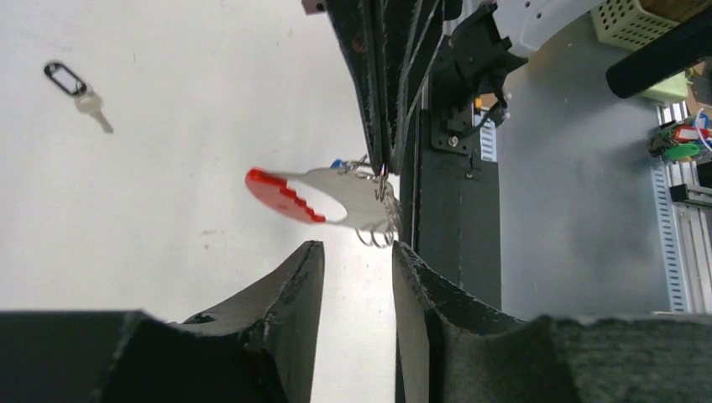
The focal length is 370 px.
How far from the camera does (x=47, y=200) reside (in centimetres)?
37.4

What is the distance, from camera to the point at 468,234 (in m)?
0.512

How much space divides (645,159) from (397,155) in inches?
28.12

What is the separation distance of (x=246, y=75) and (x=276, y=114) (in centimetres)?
6.4

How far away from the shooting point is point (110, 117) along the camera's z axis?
41.0 centimetres

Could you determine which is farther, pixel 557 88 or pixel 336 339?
pixel 557 88

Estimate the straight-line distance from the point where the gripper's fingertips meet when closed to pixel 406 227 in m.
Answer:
0.350

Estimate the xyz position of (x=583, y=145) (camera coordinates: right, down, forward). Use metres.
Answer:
(0.382, -0.101, 0.621)

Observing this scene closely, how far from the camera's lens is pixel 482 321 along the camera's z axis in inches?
2.71

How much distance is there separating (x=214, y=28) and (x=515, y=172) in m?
0.475

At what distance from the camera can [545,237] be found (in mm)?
553

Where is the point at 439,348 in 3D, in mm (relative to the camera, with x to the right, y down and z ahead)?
(14, 25, 64)

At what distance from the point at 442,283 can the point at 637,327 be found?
65 millimetres

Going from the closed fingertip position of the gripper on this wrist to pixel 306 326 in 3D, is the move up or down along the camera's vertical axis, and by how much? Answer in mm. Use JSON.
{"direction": "down", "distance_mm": 18}

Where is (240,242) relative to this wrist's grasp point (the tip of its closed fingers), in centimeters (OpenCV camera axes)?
(-13.7, 2.5, 27.1)

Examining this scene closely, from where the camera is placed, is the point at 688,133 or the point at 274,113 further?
the point at 688,133

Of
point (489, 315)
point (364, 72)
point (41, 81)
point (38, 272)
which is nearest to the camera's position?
point (489, 315)

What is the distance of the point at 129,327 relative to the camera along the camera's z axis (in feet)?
0.108

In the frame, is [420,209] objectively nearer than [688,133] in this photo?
Yes

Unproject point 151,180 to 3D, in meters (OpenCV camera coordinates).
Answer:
(-0.236, -0.028, 0.408)

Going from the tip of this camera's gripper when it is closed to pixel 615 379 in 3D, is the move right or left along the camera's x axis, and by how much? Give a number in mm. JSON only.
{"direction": "right", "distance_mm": 23}

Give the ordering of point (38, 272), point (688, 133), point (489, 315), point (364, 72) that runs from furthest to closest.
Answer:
point (688, 133), point (38, 272), point (364, 72), point (489, 315)

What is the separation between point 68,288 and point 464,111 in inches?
21.10

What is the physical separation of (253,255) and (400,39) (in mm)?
342

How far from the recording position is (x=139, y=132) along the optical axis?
1.363 ft

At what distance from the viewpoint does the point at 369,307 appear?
447mm

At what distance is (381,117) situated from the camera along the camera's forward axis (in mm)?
148
